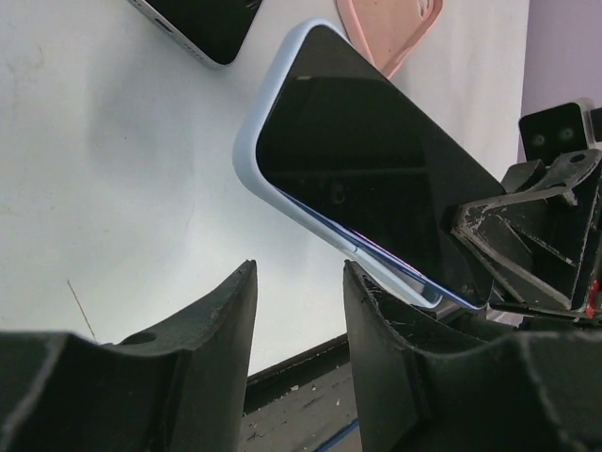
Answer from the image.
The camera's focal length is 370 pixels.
- Estimate the extra distance from the camera to pixel <256, 411> compared with pixel <129, 68>. (Unit: m) Leave out the unit.
= 0.070
- What's the depth of pixel <295, 244> in this frame? (Unit: m) Leave out the unit.
= 0.239
- I want to know how far pixel <505, 197> is from pixel <129, 68>. (Unit: m) Leave out the unit.
= 0.187
- Tell me whether pixel <266, 174> is closer to the camera than pixel <273, 28>. (Y/N)
= Y
- How far away does pixel <70, 182> sit from the point where this was shot? (Unit: m) Leave out the unit.
= 0.140
- Compute the depth of pixel <505, 197> in camera coordinates. (Unit: m) Leave out the unit.
= 0.188
